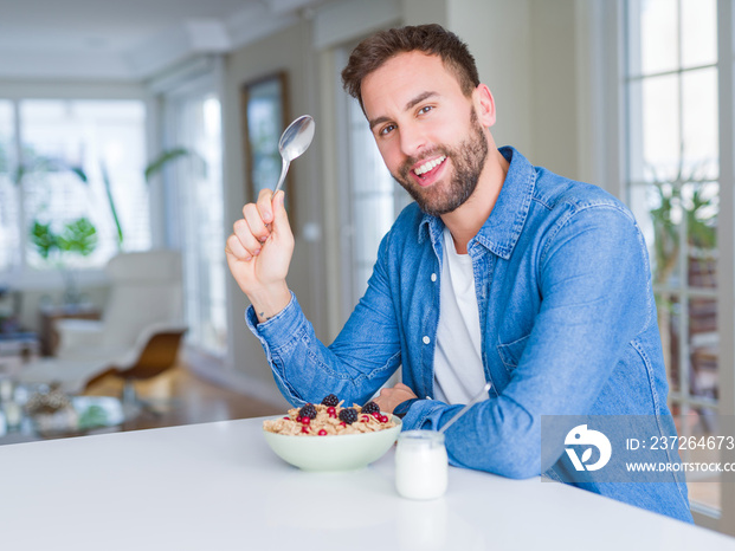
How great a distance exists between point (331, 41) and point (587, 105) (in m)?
1.80

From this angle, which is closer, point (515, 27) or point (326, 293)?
point (515, 27)

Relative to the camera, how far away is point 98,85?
756cm

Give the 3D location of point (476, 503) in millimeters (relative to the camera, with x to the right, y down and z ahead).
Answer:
(125, 261, 967)

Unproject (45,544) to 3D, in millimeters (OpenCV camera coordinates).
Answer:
(-336, 281, 874)

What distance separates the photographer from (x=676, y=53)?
2887 mm

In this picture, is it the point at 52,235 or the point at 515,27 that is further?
the point at 52,235

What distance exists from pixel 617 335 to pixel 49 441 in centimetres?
88

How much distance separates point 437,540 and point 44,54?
7.30m

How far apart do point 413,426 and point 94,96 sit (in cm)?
704

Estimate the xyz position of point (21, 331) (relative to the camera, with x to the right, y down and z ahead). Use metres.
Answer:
(-2.88, 0.47, 6.97)

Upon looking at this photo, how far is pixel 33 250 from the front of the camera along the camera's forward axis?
24.2 ft

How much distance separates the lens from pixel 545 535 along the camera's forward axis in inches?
33.6

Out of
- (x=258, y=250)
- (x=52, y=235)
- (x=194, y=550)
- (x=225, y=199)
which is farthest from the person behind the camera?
(x=52, y=235)

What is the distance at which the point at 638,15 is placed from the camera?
9.99 ft

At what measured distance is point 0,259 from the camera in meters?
7.27

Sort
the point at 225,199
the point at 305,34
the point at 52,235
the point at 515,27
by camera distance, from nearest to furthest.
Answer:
the point at 515,27, the point at 305,34, the point at 225,199, the point at 52,235

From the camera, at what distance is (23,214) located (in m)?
7.30

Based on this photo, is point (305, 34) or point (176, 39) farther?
point (176, 39)

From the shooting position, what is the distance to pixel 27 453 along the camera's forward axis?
4.08 ft

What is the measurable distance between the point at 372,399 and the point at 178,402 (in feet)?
14.1

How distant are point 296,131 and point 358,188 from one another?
3.22 meters

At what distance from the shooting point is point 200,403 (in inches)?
218
